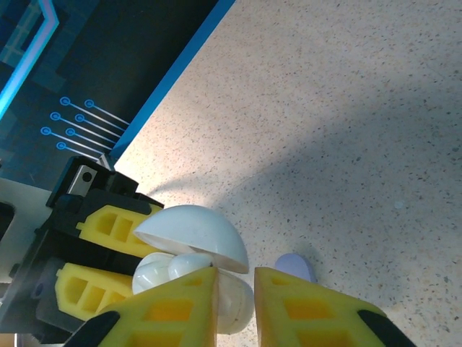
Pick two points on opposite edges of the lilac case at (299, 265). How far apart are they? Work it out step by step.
Physical size ≈ 3.8 cm
Edges: (278, 258), (313, 271)
Apparent size = sqrt((313 - 278)^2 + (271 - 258)^2) = 37 px
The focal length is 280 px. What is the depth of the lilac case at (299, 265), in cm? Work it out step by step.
Depth = focal length * physical size / apparent size = 280 * 3.8 / 37 = 28.8 cm
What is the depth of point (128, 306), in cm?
6.6
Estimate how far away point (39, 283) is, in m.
0.137
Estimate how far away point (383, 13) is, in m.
0.348
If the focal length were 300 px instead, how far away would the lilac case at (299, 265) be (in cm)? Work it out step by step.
Depth = focal length * physical size / apparent size = 300 * 3.8 / 37 = 30.8 cm
